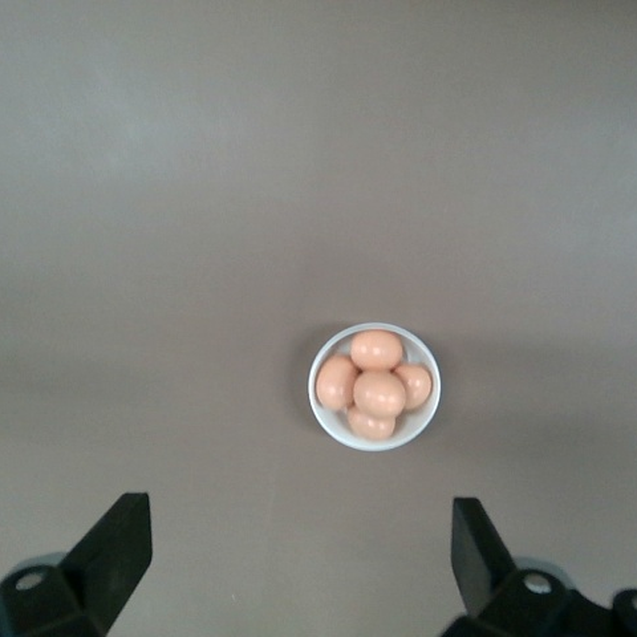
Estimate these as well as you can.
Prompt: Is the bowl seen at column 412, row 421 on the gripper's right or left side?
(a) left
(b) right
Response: (b)

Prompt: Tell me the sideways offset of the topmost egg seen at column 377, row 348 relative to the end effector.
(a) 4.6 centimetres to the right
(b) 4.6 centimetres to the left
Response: (a)

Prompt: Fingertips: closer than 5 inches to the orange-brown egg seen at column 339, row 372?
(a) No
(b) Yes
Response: (a)

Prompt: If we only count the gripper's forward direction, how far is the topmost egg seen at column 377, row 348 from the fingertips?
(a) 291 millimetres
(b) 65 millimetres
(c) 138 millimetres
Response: (a)

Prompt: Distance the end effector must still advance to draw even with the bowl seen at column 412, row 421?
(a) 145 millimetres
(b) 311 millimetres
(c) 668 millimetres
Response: (b)

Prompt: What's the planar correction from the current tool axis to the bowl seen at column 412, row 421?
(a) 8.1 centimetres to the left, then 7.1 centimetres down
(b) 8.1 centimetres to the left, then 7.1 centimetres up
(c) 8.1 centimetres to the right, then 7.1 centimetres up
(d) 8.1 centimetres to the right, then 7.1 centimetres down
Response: (d)

